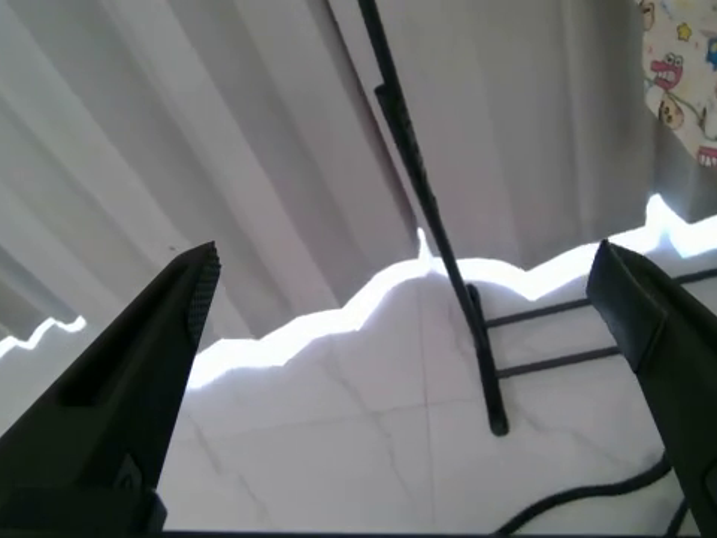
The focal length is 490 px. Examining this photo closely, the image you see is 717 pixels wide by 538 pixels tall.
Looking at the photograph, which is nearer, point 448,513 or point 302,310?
point 448,513

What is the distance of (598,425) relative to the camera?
0.958 meters

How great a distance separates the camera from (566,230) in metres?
1.192

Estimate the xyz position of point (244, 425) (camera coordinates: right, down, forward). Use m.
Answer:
(-0.278, 0.381, 1.187)

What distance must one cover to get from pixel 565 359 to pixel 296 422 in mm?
626

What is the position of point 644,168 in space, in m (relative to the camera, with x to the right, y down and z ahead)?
(0.636, -0.224, 1.069)

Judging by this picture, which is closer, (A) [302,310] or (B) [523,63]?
(B) [523,63]

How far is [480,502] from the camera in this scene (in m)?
0.935

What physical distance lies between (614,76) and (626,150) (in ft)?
0.586

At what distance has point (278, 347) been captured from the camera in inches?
50.75

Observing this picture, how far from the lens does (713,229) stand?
3.655 ft

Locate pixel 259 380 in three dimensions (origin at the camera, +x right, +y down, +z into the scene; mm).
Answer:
(-253, 285, 1248)

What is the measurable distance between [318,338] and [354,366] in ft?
0.435

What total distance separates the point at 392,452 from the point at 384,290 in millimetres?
414

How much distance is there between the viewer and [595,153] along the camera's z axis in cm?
103.7

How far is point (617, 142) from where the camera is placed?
1021mm

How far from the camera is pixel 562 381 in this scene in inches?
40.46

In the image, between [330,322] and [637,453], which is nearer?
[637,453]

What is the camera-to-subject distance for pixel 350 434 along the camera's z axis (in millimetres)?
1094

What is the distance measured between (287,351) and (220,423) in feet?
0.783

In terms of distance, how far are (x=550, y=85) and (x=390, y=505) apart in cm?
88.6
